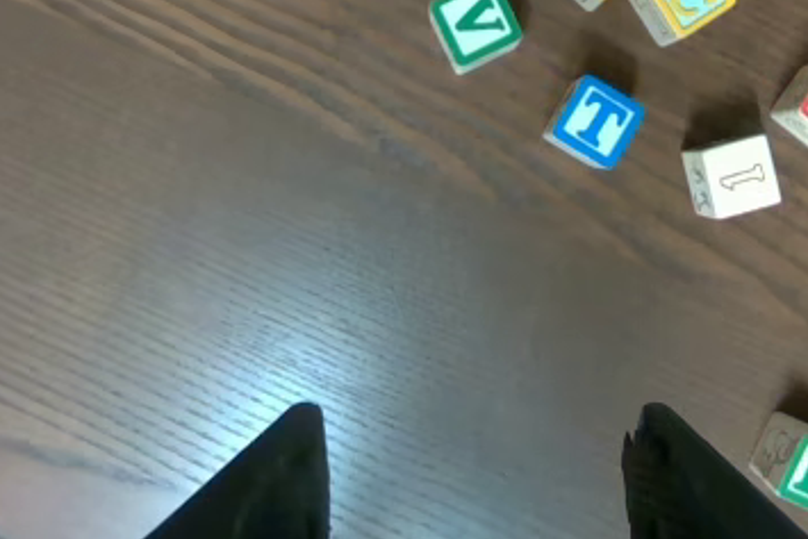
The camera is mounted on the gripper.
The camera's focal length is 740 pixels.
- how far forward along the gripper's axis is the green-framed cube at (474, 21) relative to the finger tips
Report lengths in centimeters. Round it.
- approx. 23 centimeters
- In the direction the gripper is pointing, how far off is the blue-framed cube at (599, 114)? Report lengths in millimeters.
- approx. 219 millimeters
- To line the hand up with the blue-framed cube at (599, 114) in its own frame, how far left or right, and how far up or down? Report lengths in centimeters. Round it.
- 5 centimeters right, 4 centimeters down
